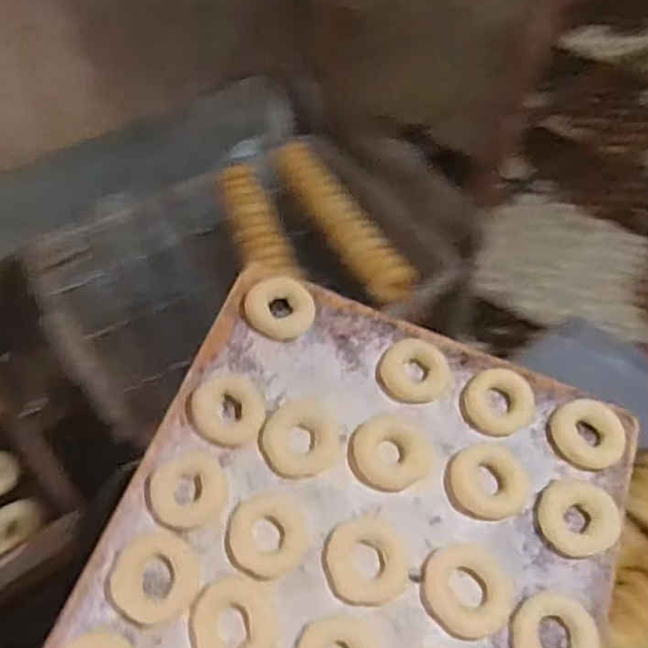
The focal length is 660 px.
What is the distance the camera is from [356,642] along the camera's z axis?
21.35 inches

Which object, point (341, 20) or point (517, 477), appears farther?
point (341, 20)

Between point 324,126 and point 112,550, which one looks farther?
point 324,126

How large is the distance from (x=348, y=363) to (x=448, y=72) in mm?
782

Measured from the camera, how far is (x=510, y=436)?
636 mm

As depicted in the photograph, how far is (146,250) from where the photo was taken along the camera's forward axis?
1190 mm

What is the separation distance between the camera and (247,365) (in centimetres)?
63.5

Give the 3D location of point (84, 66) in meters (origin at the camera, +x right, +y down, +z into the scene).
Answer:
(-0.443, -0.476, 1.176)

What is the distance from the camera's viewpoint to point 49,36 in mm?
1116

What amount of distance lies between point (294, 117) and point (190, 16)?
293mm

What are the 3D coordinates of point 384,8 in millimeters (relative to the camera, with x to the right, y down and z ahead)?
(113, -592, 1228)

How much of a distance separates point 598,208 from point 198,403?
163.2 centimetres

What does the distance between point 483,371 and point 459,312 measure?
88.0 cm

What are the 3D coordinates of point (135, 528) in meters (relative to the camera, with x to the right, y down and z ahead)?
(-0.162, 0.175, 0.558)

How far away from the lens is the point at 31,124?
1144mm

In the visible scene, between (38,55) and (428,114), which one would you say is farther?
(428,114)

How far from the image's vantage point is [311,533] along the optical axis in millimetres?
574

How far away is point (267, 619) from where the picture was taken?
1.773 feet

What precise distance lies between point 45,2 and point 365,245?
0.694 metres

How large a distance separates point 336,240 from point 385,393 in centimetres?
56.3

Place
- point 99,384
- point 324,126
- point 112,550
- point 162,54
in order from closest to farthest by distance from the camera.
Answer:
point 112,550, point 99,384, point 162,54, point 324,126

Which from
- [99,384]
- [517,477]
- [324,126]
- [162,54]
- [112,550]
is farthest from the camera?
[324,126]

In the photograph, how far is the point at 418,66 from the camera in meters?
1.247
